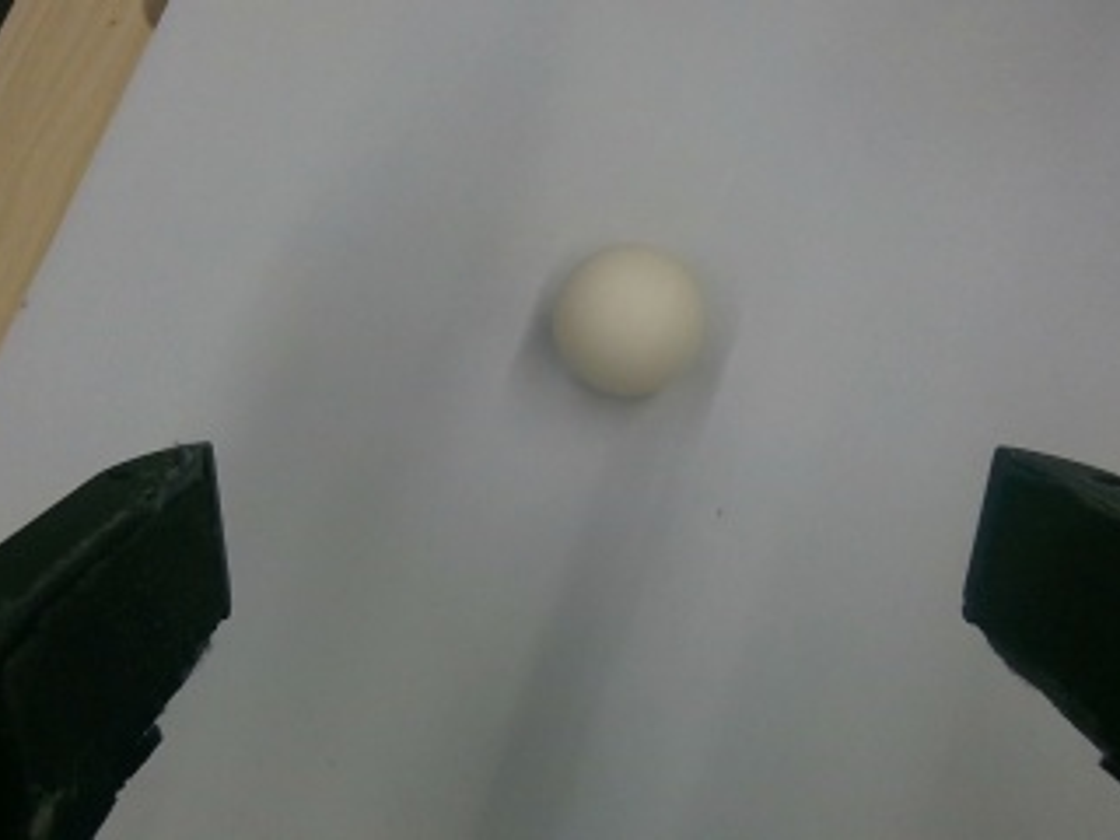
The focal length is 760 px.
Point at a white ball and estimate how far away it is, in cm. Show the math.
Position in the image: (628, 306)
Edge pixels: (576, 373), (683, 267)
Apparent span = sqrt((683 - 576)^2 + (373 - 267)^2) = 151 px
Physical span: about 3.9 cm
Distance from the camera = focal length * physical span / apparent span = 760 * 3.9 / 151 = 19.6 cm
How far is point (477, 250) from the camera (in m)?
0.25
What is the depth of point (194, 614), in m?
0.08
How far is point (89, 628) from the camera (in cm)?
6.4
